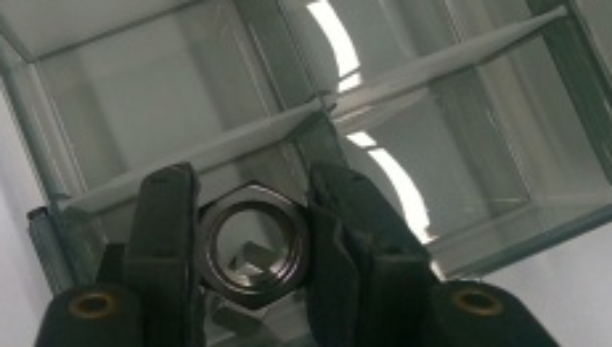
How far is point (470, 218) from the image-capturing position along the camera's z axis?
0.18m

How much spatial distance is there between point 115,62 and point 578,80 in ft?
0.40

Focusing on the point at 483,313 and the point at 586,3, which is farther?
the point at 586,3

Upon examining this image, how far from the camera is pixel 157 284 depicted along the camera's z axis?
7.0 centimetres

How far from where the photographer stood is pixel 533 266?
0.611 ft

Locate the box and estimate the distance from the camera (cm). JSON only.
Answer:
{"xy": [139, 101], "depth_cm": 16.2}

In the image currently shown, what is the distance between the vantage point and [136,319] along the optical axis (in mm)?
64

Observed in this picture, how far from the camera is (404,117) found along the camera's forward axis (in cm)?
18.0

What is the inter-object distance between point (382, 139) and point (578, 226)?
0.185ft

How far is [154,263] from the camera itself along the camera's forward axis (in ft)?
0.23

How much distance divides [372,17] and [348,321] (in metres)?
0.12

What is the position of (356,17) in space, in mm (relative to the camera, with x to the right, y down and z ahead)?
(14, -47, 180)

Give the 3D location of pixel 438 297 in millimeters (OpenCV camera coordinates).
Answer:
(16, 15, 74)

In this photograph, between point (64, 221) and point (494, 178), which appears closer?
point (64, 221)

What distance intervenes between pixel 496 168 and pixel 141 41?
11.2 centimetres

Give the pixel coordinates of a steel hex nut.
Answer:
(247, 247)

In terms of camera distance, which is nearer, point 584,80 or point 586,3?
point 584,80

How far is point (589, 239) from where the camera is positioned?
0.627 feet

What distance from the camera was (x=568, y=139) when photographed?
0.19 meters
